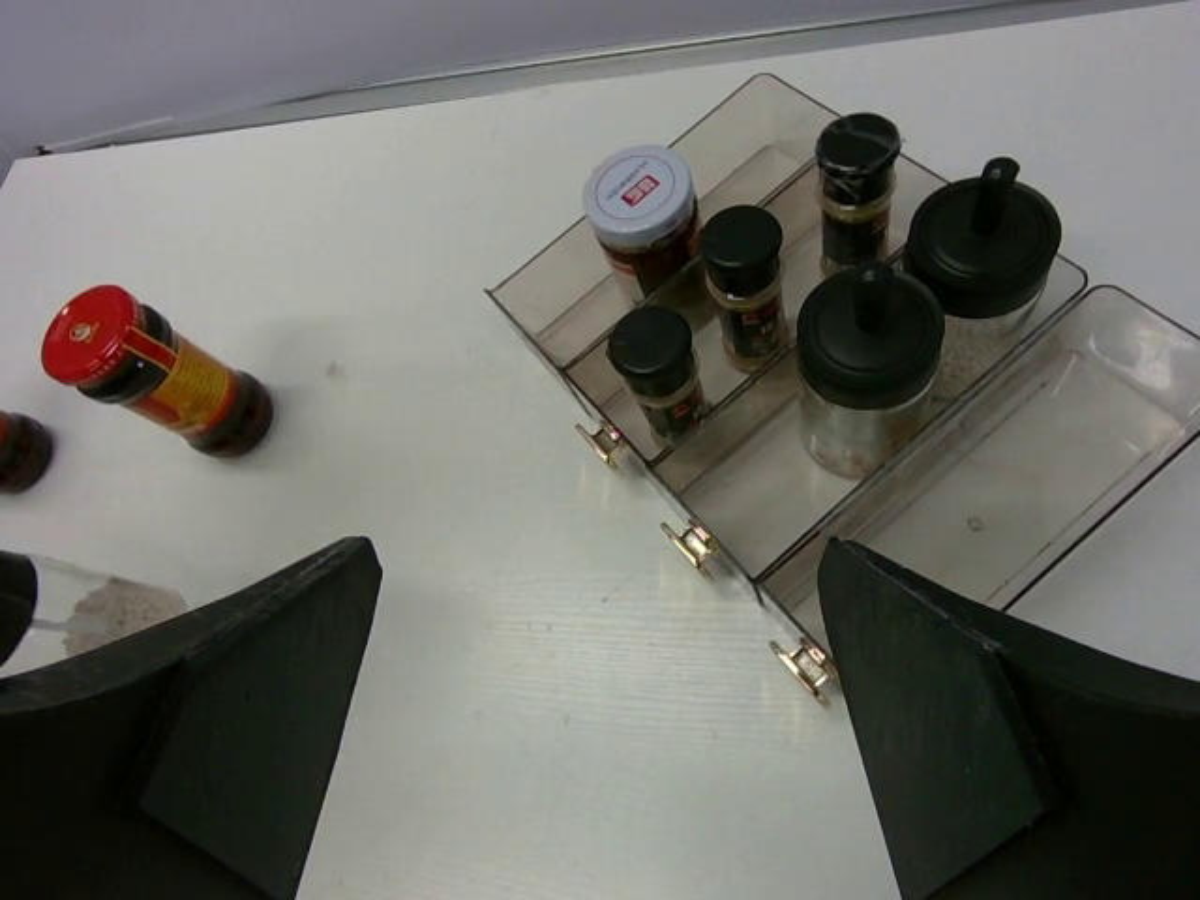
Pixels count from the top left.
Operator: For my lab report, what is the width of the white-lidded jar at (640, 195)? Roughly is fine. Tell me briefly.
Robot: The span of the white-lidded jar at (640, 195) from edge to edge is 0.06 m.
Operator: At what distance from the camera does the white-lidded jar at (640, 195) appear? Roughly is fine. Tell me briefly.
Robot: The estimated depth of the white-lidded jar at (640, 195) from the camera is 0.40 m.
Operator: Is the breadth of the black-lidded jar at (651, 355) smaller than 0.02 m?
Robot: no
